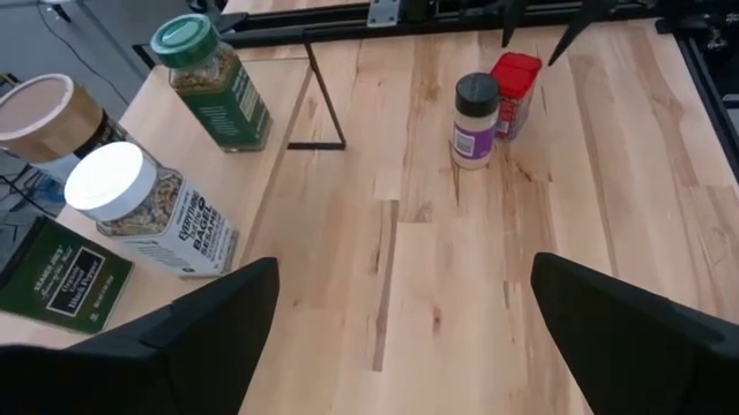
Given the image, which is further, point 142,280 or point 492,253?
point 492,253

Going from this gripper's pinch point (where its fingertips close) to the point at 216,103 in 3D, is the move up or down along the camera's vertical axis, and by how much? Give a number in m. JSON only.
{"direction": "up", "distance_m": 0.102}

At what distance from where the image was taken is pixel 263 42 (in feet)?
2.167

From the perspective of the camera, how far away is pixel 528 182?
1.447 ft

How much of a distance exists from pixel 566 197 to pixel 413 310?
217 millimetres

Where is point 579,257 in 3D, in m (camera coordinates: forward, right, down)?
(0.386, 0.215, 0.048)

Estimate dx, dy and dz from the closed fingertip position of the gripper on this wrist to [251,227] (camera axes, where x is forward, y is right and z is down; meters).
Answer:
(0.185, -0.106, -0.006)

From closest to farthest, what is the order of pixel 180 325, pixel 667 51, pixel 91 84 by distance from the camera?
pixel 180 325, pixel 667 51, pixel 91 84

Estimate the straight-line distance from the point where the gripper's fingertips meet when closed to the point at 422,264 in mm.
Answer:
307

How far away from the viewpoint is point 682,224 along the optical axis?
1.265ft

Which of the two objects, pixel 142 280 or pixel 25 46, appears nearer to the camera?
pixel 142 280

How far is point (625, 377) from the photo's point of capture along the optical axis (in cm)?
7.3

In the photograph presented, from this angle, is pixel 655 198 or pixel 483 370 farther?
pixel 655 198

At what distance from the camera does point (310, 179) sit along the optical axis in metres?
0.497

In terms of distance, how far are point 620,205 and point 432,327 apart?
248mm

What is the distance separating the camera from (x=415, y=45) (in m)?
0.603

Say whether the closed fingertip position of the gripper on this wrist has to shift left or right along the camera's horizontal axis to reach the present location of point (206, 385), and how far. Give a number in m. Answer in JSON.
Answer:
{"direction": "left", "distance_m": 0.042}

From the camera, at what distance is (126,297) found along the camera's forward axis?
28.0cm

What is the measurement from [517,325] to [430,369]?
95 millimetres

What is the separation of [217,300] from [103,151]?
0.185m

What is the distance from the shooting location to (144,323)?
0.065 m

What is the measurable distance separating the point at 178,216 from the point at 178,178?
0.024m

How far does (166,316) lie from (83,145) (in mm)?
243

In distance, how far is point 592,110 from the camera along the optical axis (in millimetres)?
480

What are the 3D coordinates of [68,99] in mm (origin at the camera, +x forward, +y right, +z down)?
(234, -192, -71)

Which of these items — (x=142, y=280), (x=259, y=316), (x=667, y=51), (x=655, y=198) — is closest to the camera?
(x=259, y=316)

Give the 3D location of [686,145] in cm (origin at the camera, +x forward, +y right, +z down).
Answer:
(43.1, 36.6, -7.6)
